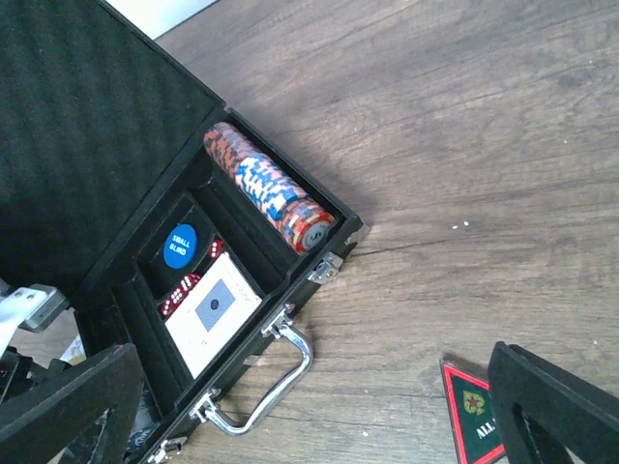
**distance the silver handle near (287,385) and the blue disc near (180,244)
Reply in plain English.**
From the silver handle near (287,385) to the blue disc near (180,244) it is 19.4 centimeters.

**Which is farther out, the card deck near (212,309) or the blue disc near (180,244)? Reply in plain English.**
Ranking the card deck near (212,309) and the blue disc near (180,244) by depth, the farther comes out as the blue disc.

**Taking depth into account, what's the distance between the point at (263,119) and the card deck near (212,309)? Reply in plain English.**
The Euclidean distance from the point at (263,119) to the card deck near (212,309) measures 21.0 centimeters.

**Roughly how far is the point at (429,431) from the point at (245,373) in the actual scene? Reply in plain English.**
The straight-line distance between the point at (429,431) and the point at (245,373) is 15.5 centimeters.

